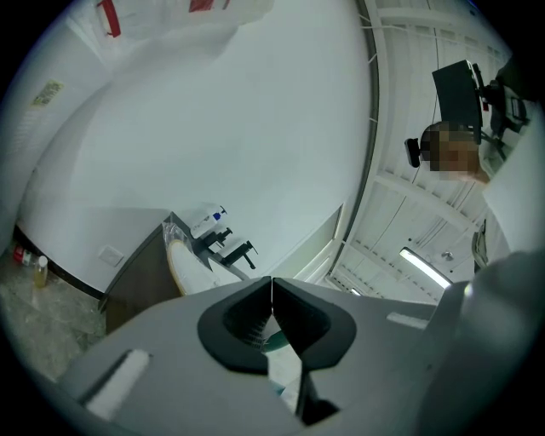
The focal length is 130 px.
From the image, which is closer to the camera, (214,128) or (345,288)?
(214,128)

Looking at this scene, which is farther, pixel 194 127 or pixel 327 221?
pixel 327 221

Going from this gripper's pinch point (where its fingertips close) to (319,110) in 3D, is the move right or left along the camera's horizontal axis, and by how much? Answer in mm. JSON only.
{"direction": "right", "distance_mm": 272}

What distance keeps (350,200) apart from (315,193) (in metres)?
1.271

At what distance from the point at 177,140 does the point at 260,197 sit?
449 mm

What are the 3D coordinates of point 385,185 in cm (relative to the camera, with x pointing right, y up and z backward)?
(150.2, 43.0, -134.5)

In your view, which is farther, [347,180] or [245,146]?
[347,180]

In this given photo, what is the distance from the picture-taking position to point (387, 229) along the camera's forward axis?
1778mm

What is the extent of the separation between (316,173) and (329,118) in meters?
0.388

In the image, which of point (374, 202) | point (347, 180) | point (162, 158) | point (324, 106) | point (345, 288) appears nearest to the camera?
point (162, 158)

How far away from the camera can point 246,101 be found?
38.2cm

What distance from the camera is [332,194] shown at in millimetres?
1212

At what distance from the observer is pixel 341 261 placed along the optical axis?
10.972 ft

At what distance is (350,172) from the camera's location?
4.109 feet

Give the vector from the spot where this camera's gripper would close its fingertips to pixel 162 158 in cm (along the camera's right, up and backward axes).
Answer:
(-36.6, 24.6, -21.1)

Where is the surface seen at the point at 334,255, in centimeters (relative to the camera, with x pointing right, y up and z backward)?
(180.2, -111.3, -341.3)

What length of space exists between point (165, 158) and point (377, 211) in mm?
2559

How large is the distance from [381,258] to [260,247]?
2.883 meters

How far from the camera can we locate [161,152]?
31.0 cm

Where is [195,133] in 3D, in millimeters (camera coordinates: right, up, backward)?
(-257, 284, -347)

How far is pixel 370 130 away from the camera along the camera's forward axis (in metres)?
1.132

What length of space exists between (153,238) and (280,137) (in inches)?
26.80

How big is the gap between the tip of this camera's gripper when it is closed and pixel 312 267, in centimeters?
311.0

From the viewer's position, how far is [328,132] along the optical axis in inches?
28.87

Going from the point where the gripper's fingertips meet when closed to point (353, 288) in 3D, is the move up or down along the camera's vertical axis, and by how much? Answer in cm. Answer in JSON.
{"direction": "down", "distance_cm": 221.9}

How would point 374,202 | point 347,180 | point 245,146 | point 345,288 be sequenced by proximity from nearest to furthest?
point 245,146 < point 347,180 < point 374,202 < point 345,288

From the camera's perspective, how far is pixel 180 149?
34.3cm
